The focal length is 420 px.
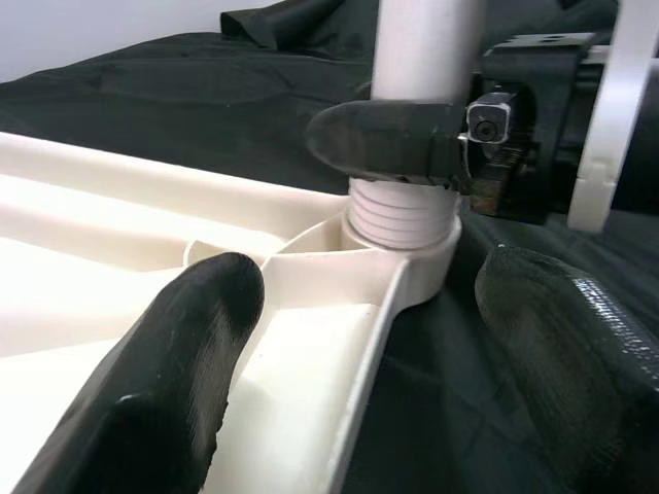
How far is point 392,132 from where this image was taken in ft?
0.437

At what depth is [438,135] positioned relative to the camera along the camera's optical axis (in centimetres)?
12.6

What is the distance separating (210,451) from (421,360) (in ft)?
0.410

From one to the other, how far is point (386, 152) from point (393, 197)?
28mm

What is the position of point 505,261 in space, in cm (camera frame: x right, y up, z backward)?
(3.7, -0.3, -9.1)

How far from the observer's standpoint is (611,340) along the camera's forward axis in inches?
2.42

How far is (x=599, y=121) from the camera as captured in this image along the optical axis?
4.12 inches

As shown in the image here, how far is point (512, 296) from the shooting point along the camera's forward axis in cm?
8.5

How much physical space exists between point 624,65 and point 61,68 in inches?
22.40

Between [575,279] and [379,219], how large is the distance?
0.103 metres

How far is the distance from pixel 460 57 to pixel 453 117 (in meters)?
0.027

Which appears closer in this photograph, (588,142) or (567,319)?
(567,319)

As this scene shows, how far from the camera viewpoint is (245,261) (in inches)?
3.89

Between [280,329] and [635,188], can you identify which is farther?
[280,329]

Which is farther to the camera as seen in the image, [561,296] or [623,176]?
[623,176]

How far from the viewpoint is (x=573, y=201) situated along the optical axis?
0.116 m

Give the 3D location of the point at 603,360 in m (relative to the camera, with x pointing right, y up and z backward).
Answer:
(0.039, -0.016, -0.060)

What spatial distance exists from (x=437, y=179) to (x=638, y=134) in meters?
0.053

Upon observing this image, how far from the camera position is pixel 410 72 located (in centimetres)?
13.8

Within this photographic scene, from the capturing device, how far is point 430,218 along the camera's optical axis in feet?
0.558

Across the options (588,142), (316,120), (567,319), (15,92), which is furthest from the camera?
(15,92)

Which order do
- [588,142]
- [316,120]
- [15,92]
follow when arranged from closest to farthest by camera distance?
1. [588,142]
2. [316,120]
3. [15,92]

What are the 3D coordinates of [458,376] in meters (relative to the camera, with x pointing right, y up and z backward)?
(0.052, -0.053, -0.175)
